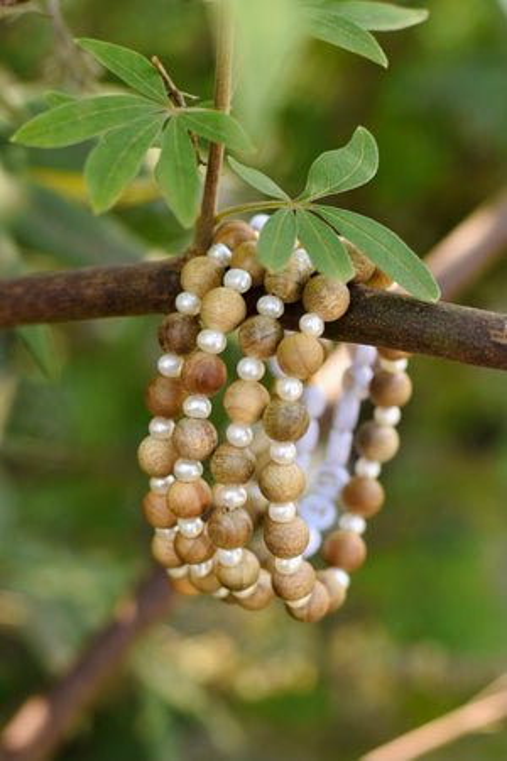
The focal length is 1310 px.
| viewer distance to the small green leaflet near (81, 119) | 21 cm. |
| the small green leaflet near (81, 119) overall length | 2 cm. |
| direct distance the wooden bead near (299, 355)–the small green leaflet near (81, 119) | 6 cm. |
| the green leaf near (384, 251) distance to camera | 22 cm. |
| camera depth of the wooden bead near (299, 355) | 23 cm. |
